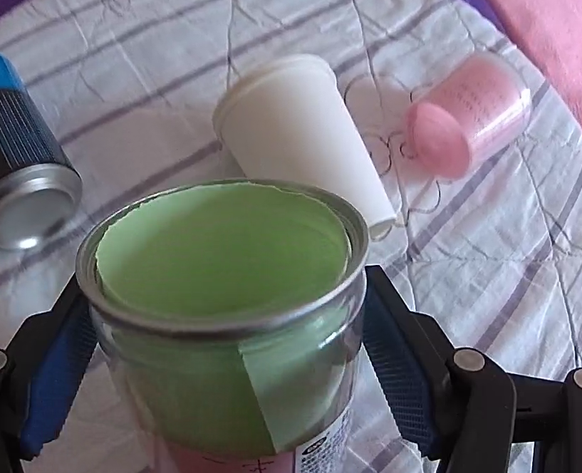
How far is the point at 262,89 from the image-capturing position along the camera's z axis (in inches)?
7.96

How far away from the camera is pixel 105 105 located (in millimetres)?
262

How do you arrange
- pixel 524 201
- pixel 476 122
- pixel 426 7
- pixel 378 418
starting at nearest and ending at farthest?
1. pixel 378 418
2. pixel 476 122
3. pixel 524 201
4. pixel 426 7

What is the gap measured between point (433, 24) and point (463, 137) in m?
0.177

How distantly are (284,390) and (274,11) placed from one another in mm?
323

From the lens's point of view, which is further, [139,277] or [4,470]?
[139,277]

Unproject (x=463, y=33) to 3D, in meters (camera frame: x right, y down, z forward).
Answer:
(0.163, -0.174, 0.346)

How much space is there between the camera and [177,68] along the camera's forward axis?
0.284m

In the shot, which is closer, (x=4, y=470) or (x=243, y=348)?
(x=4, y=470)

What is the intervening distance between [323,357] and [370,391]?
134 mm

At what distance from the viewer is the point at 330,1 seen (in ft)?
1.128

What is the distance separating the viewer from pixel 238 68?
292mm

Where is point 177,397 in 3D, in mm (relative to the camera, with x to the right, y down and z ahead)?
(-22, 33, 83)

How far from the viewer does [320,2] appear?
13.44 inches

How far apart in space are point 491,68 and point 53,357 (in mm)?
270

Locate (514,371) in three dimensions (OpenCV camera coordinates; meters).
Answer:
(0.126, 0.080, 0.217)

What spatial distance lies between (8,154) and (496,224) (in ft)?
0.914

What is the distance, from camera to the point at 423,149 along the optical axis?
0.261 m

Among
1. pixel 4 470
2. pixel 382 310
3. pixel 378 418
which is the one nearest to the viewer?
pixel 4 470

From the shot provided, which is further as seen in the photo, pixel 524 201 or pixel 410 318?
pixel 524 201

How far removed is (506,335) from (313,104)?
16.8 cm

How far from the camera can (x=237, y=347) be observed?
79mm

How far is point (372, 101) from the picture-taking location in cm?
29.4
